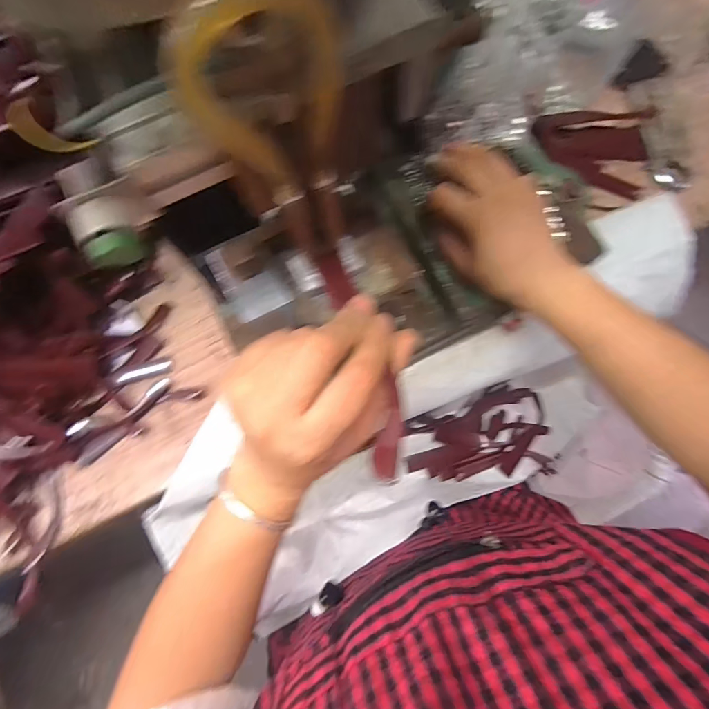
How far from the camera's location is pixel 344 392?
0.183 metres

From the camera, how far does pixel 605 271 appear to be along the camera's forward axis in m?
0.458

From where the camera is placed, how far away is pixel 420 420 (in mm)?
489

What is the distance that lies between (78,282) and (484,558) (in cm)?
43.8

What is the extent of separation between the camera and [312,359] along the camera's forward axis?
183mm

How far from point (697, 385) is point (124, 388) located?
0.508 meters

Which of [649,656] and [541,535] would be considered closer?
[649,656]

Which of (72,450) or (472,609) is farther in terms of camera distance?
(72,450)

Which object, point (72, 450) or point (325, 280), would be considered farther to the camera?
point (72, 450)

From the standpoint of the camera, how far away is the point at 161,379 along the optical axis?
0.425 metres

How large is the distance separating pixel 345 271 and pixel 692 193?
18.88 inches

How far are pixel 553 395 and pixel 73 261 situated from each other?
617 mm

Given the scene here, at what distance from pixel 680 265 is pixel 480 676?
46.1 cm

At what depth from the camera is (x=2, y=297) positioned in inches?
13.77

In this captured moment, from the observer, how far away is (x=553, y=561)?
0.245 m

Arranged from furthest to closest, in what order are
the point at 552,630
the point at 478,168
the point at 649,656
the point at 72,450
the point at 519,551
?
the point at 72,450 > the point at 478,168 > the point at 519,551 > the point at 552,630 > the point at 649,656

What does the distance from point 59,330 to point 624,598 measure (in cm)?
51.4

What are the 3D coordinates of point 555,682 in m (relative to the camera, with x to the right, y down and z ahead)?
(0.096, 0.156, 0.186)

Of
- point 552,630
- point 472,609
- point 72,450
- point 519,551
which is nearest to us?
point 552,630

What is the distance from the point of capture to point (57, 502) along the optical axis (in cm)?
40.3

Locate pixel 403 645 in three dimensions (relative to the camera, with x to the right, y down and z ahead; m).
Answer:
(0.028, 0.162, 0.218)

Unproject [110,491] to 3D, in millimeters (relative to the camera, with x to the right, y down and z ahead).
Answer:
(-250, 141, 402)

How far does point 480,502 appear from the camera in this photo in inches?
18.20
